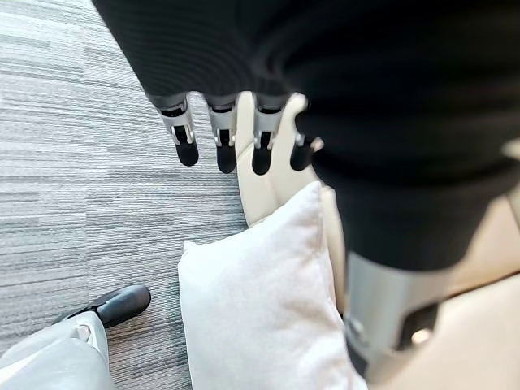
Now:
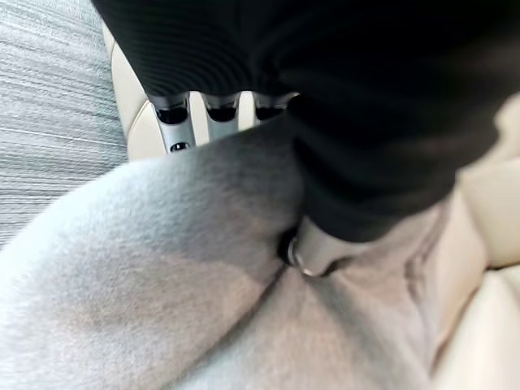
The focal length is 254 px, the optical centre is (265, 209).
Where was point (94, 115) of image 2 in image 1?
hidden
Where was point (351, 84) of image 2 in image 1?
on the gripper
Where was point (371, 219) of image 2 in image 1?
on the gripper
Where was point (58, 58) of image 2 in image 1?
hidden
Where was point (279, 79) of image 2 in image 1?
on the gripper
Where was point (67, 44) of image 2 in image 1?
hidden
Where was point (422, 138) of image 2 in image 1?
on the gripper
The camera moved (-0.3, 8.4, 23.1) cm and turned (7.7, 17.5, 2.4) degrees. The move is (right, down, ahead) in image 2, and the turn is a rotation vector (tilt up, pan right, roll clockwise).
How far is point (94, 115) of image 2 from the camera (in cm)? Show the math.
In image 1: hidden, so can't triangulate
Depth by eye: about 61.0 cm
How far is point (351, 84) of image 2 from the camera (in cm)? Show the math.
In image 1: it moves with the camera, so can't triangulate
Depth by eye: about 5.0 cm
